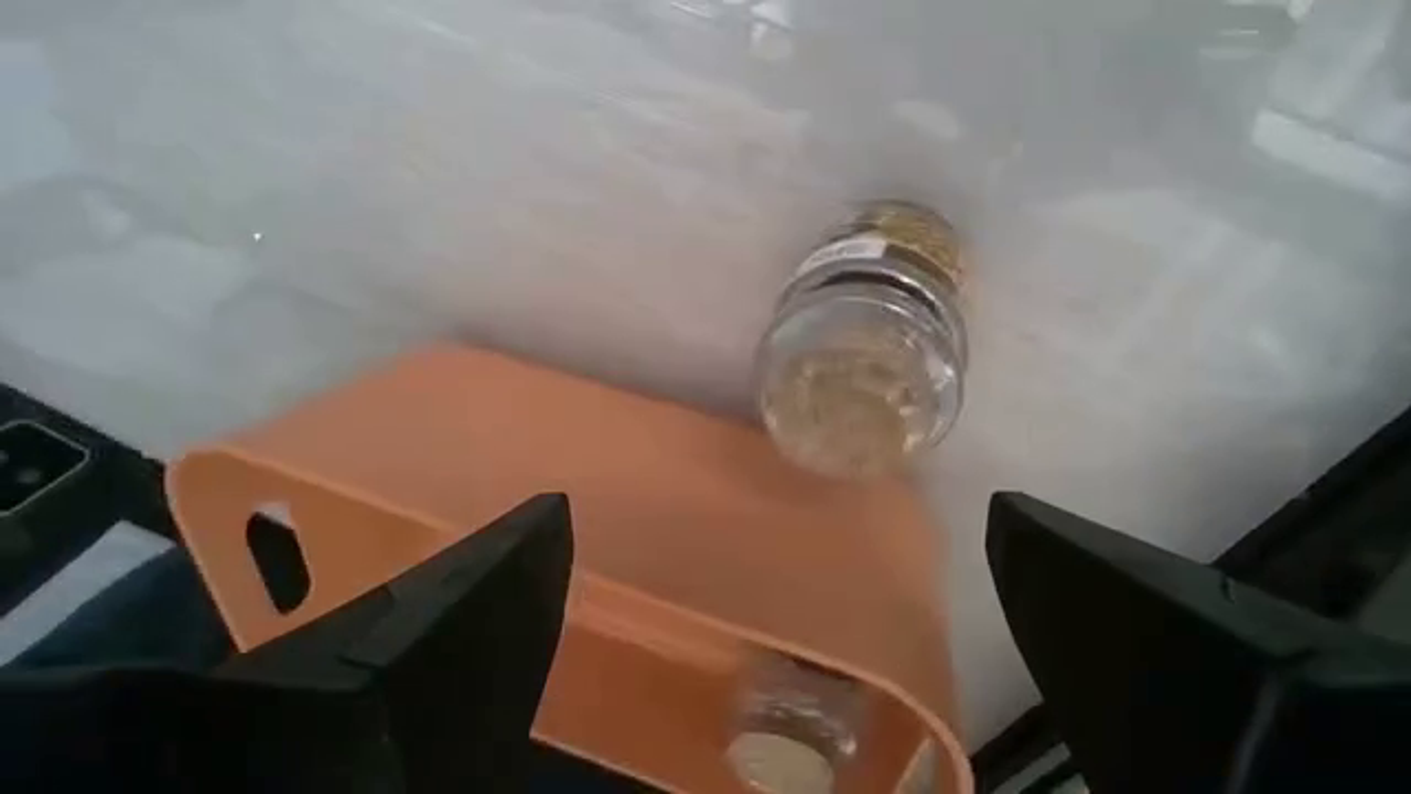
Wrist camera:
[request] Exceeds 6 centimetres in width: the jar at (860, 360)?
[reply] no
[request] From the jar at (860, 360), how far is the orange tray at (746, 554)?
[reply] 6.0 centimetres
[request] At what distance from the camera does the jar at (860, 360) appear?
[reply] 12.4 centimetres
